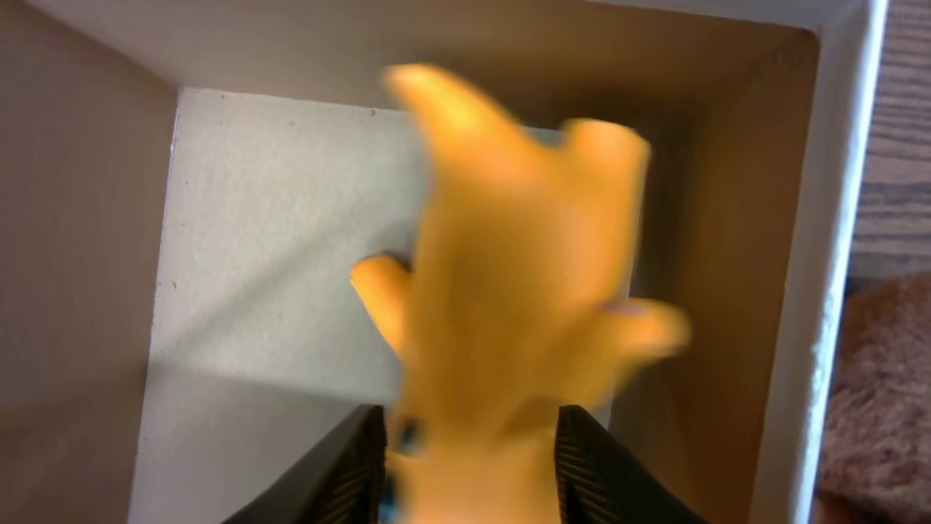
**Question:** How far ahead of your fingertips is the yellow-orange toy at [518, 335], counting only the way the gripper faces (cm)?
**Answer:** approx. 2 cm

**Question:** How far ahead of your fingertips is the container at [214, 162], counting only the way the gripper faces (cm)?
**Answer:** approx. 11 cm

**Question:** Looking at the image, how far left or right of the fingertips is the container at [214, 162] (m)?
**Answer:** left: 0.10 m

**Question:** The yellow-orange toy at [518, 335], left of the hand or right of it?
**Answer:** right

